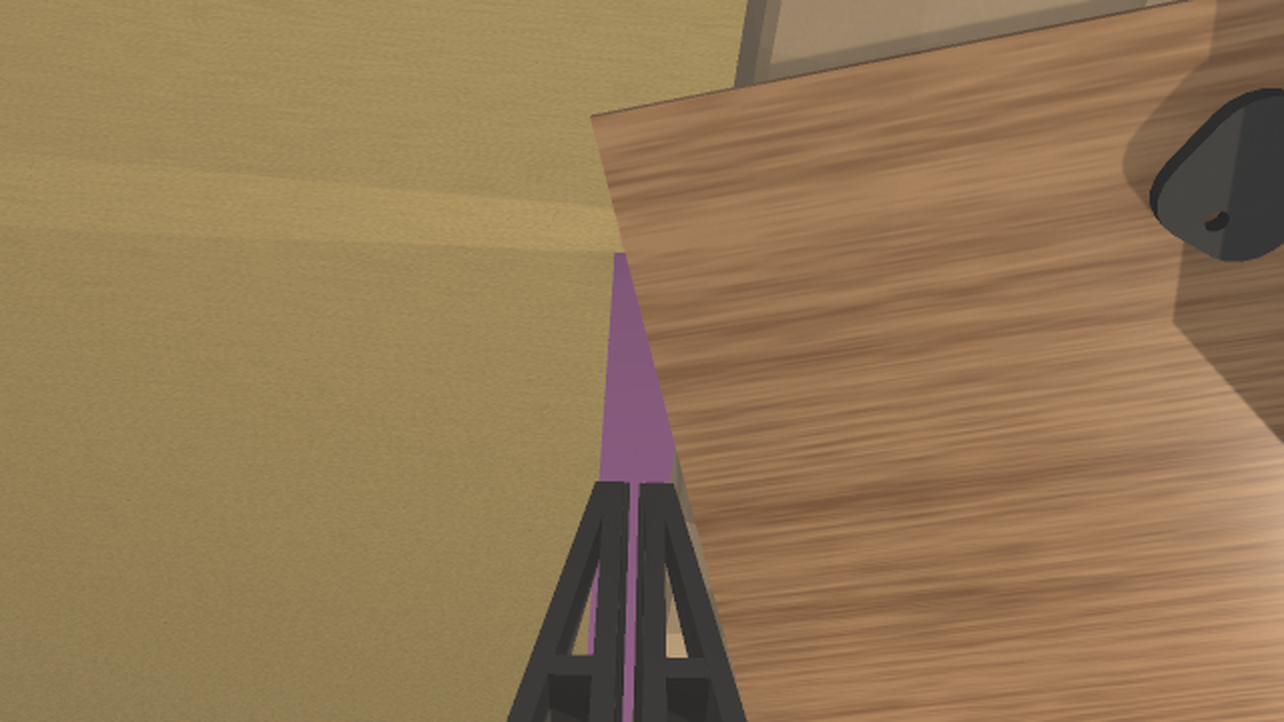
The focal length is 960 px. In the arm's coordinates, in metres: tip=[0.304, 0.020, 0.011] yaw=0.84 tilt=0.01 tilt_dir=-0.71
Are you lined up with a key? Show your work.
Key: at (1228, 181)
Going straight down, the gripper lands at: (641, 228)
Error right in the picture ≈ 0.099 m
Error up in the picture ≈ 0.014 m
Picture right, in the arm's axes = (cos(yaw), sin(yaw)) = (cos(0.84), sin(0.84)) = (0.667, 0.745)
Picture up, in the arm's axes = (-sin(yaw), cos(yaw)) = (-0.745, 0.667)
Move = error right × picture right + error up × picture up = 0.099 × (0.667, 0.745) + 0.014 × (-0.745, 0.667) = (0.056, 0.083) m
New position = tip + move = (0.304, 0.020) + (0.056, 0.083) = (0.360, 0.103) m
Distance to move = √(0.056² + 0.083²) = 0.100 m
Lined up (within 0.02 m)? 0.100 ≥ 0.02, so no
